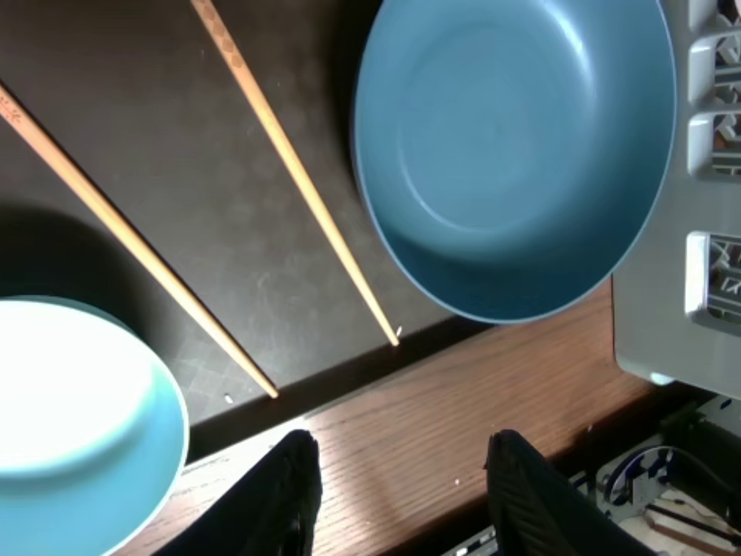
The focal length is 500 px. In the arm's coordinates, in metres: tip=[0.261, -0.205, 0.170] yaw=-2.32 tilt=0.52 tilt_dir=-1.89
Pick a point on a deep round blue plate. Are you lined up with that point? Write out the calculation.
Deep round blue plate: pixel (516, 99)
Spot straight below the gripper: (233, 269)
Error right in the picture ≈ 0.165 m
Error up in the picture ≈ 0.087 m
Picture right, in the arm's axes = (cos(yaw), sin(yaw)) = (cos(-2.32), sin(-2.32)) = (-0.681, -0.732)
Picture up, in the arm's axes = (-sin(yaw), cos(yaw)) = (0.732, -0.681)
Move = error right × picture right + error up × picture up = 0.165 × (-0.681, -0.732) + 0.087 × (0.732, -0.681) = (-0.049, -0.180) m
Goal = tip + move = (0.261, -0.205) + (-0.049, -0.180) = (0.212, -0.385) m
Length of the move = √((-0.049)² + (-0.180)²) = 0.187 m
Lined up (within 0.02 m)? 0.187 ≥ 0.02, so no
